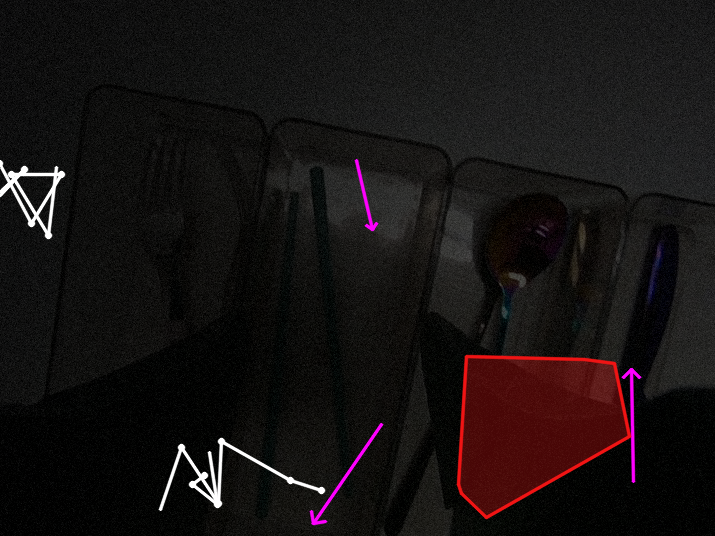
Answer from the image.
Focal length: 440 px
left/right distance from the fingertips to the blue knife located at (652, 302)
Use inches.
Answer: 6.9 inches right
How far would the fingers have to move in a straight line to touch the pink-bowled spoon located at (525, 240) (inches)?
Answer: 4.6 inches
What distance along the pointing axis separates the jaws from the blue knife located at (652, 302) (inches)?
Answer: 2.4 inches
